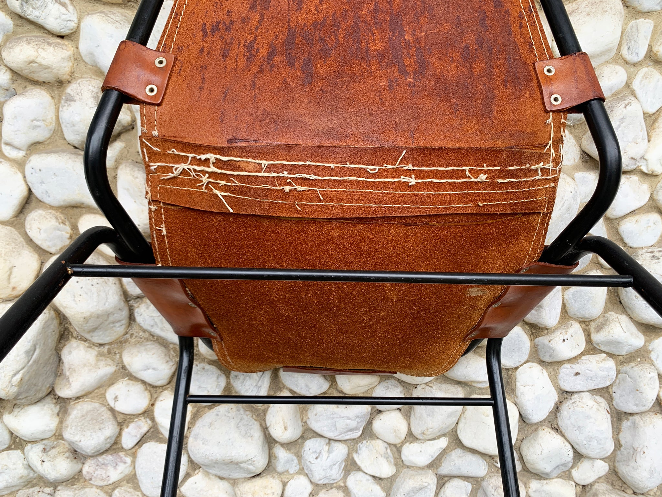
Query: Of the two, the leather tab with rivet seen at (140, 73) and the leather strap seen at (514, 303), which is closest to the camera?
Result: The leather tab with rivet.
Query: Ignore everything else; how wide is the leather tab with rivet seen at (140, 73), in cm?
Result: 5 centimetres.
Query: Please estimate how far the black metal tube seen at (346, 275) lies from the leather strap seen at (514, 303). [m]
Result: 0.24 metres.
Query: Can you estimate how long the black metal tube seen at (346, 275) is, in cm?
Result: 48 centimetres.
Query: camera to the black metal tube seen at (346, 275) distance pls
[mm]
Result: 500 millimetres.
